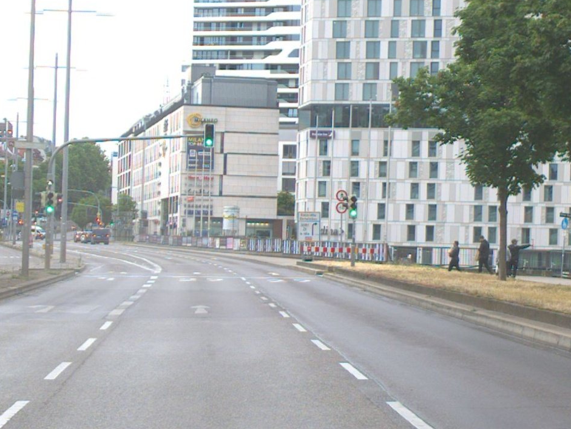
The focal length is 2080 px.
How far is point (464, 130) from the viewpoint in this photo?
6721 centimetres

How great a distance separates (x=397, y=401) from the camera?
20.3 m

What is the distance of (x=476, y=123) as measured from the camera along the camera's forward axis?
6824 centimetres

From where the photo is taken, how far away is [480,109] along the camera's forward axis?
65264 millimetres

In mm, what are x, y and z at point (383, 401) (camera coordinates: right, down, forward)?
(953, 1814, 20324)

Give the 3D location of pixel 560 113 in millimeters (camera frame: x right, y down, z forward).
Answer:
(7049, -2566, 53612)

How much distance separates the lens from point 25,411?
18797 millimetres

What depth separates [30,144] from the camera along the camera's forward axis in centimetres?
6689

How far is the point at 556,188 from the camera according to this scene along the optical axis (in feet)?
217

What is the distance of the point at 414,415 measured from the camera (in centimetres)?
1870

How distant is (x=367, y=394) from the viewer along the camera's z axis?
2117 centimetres
